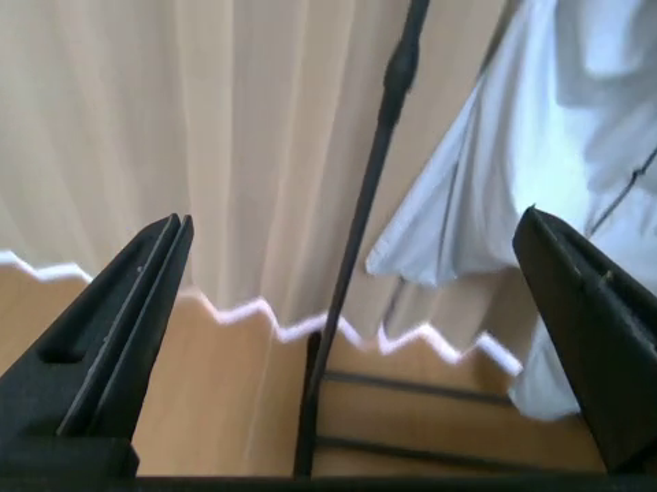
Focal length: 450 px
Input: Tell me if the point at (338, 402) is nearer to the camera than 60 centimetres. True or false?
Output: false
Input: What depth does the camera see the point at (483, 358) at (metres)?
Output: ~1.290 metres
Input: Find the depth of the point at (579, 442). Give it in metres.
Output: ~1.157 metres
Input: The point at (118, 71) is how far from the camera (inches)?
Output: ~32.0 inches
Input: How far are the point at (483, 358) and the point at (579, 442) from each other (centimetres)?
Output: ~30.3 centimetres
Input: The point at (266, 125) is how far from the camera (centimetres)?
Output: ~87.3 centimetres
